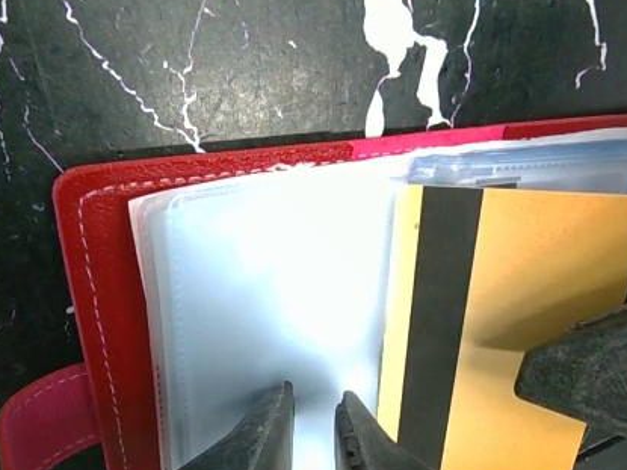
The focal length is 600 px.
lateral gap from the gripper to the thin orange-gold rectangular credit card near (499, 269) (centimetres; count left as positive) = -4.4
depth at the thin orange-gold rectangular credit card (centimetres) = 13.8
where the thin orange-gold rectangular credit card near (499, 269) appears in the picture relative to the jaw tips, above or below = above
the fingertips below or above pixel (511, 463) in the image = above
